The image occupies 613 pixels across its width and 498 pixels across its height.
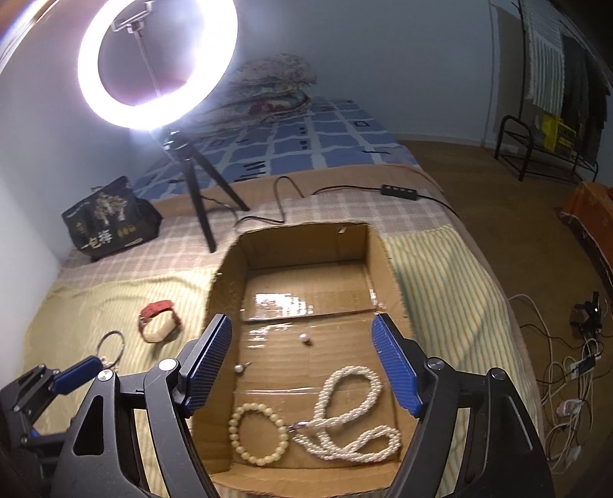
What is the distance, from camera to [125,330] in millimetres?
270

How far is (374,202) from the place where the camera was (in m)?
0.40

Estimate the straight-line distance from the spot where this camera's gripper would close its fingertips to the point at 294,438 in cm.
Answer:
12.9

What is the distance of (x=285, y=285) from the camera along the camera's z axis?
287 mm

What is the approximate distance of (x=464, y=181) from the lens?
1.02 meters

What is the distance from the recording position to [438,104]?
1.21m

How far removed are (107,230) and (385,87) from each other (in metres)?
1.62

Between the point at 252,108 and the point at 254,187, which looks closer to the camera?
the point at 254,187

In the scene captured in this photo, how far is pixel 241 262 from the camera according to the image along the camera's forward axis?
11.30 inches

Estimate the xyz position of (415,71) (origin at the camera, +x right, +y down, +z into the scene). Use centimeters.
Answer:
(74.3, -120.0, 105.9)

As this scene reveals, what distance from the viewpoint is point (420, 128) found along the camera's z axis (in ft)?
4.49

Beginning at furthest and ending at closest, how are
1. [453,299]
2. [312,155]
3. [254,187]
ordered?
[312,155] → [254,187] → [453,299]

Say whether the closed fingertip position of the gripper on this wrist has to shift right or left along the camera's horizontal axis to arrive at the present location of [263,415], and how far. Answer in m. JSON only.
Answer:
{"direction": "left", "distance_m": 0.037}

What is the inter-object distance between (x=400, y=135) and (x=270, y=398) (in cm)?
173.6

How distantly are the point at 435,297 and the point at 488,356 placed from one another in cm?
10.1

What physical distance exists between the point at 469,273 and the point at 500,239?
2.508 ft

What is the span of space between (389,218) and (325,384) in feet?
0.89

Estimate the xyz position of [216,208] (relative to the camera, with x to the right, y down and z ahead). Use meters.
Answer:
(-0.176, -0.094, 0.455)

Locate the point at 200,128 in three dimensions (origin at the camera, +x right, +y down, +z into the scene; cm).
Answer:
(-47.8, -59.7, 92.3)

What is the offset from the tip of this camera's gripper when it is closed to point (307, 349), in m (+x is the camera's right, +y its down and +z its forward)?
(0.004, 0.062, 0.101)

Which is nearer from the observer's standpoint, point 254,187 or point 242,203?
point 242,203

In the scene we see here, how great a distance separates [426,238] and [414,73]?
58.99 inches

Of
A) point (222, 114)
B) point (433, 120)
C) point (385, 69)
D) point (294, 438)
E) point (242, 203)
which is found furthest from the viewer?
point (433, 120)

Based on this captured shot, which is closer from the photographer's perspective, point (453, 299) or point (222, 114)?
point (453, 299)

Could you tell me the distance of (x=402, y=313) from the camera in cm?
18.4

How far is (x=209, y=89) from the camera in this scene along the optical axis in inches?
9.43

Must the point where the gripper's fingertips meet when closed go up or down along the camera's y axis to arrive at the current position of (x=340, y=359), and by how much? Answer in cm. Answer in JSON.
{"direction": "down", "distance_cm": 6.8}
